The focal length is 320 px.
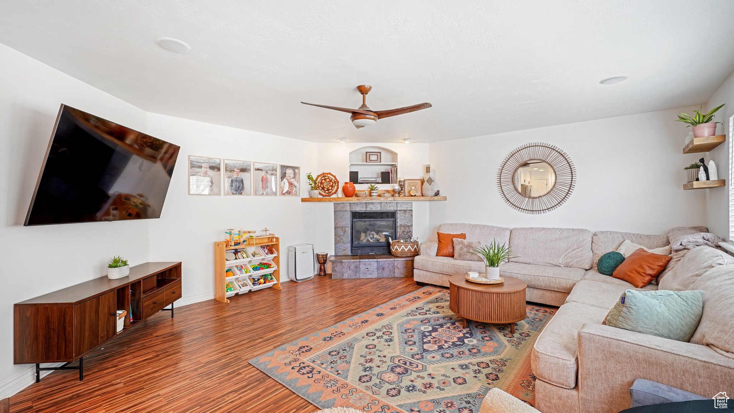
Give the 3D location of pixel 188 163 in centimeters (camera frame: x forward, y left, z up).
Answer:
(418, 236, 57)

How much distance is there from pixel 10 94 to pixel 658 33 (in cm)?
457

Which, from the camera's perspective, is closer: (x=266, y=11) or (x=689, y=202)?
(x=266, y=11)

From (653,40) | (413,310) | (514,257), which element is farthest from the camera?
(514,257)

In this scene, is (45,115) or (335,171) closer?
(45,115)

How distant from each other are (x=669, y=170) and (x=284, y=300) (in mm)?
5202

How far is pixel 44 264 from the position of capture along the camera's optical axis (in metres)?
2.54

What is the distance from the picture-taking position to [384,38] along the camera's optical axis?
2.15 metres

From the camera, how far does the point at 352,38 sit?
2148 mm

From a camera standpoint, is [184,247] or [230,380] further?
[184,247]

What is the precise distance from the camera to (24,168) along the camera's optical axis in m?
2.42

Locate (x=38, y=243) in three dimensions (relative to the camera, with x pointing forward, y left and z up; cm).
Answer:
(251, 261, -30)

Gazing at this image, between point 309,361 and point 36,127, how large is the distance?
2.86m

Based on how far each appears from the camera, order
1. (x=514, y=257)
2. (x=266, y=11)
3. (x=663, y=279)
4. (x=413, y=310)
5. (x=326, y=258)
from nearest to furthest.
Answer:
1. (x=266, y=11)
2. (x=663, y=279)
3. (x=413, y=310)
4. (x=514, y=257)
5. (x=326, y=258)

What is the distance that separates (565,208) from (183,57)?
5034mm

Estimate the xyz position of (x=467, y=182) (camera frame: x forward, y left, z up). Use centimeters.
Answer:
(562, -178, 42)

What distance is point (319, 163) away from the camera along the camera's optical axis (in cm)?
593

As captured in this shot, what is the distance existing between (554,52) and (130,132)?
145 inches

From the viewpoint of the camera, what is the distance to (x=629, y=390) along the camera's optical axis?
139cm

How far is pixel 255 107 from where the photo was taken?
363cm

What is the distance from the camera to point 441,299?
4.28m

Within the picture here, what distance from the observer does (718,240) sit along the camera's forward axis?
297 centimetres

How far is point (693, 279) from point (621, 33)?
180 centimetres
